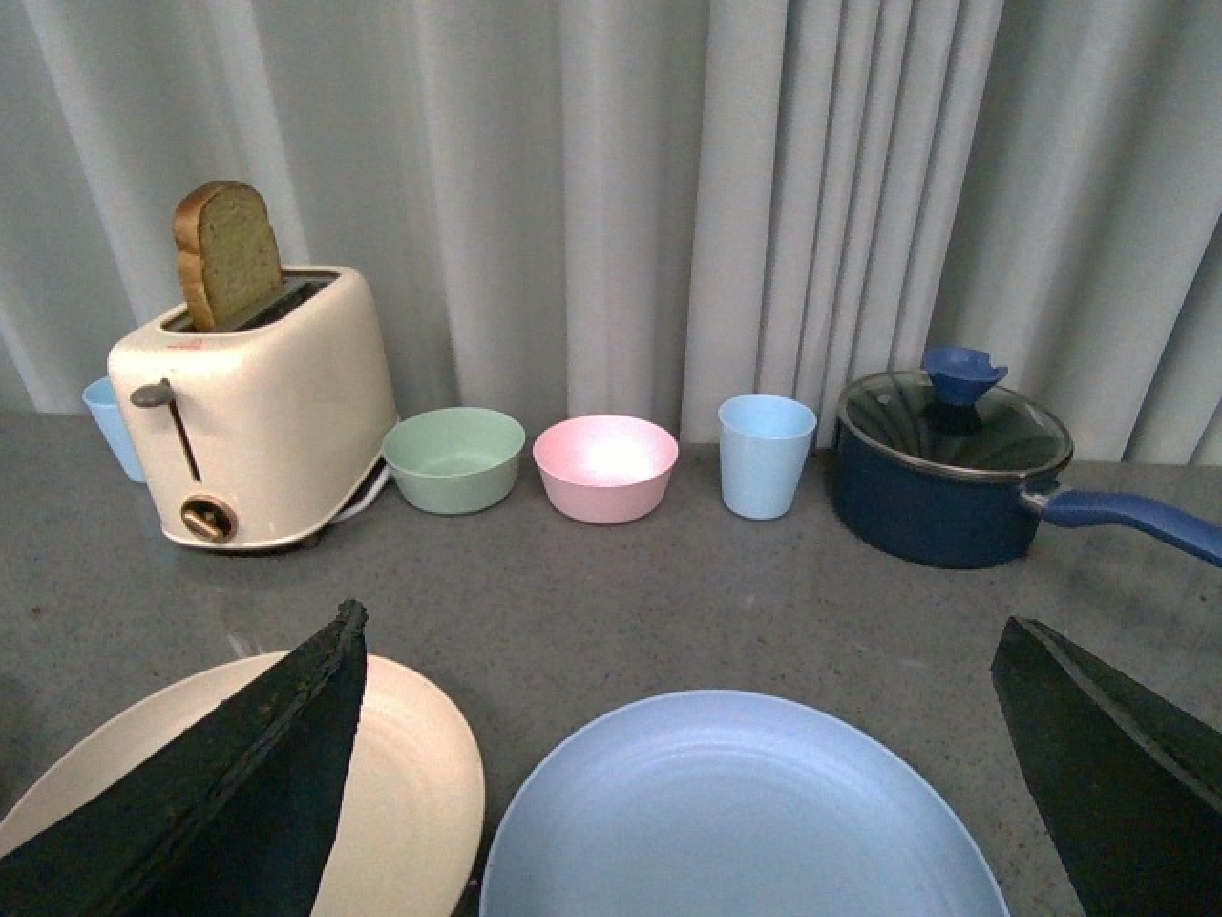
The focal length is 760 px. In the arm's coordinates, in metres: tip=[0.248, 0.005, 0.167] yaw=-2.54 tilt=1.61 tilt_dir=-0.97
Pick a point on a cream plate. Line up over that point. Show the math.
Cream plate: at (401, 860)
Where the gripper would land: below the picture
Gap right in the picture ≈ -0.115 m
Gap up in the picture ≈ 0.151 m
Picture right, in the arm's axes = (cos(yaw), sin(yaw)) = (cos(-2.54), sin(-2.54)) = (-0.824, -0.566)
Picture up, in the arm's axes = (-sin(yaw), cos(yaw)) = (0.566, -0.824)
Move = gap right · picture right + gap up · picture up = -0.115 · (-0.824, -0.566) + 0.151 · (0.566, -0.824) = (0.180, -0.059) m
New position = tip + move = (0.248, 0.005) + (0.180, -0.059) = (0.428, -0.054) m
Distance to move = √(0.180² + (-0.059)²) = 0.189 m
Lined up to begin with (within 0.02 m)? 0.189 ≥ 0.02, so no
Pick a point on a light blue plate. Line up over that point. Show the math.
Light blue plate: at (697, 803)
Where the gripper would land: below the picture
Gap right in the picture ≈ 0.028 m
Gap up in the picture ≈ 0.186 m
Picture right, in the arm's axes = (cos(yaw), sin(yaw)) = (cos(-2.54), sin(-2.54)) = (-0.824, -0.566)
Picture up, in the arm's axes = (-sin(yaw), cos(yaw)) = (0.566, -0.824)
Move = gap right · picture right + gap up · picture up = 0.028 · (-0.824, -0.566) + 0.186 · (0.566, -0.824) = (0.082, -0.169) m
New position = tip + move = (0.248, 0.005) + (0.082, -0.169) = (0.330, -0.164) m
Distance to move = √(0.082² + (-0.169)²) = 0.188 m
Lined up to begin with (within 0.02 m)? 0.188 ≥ 0.02, so no
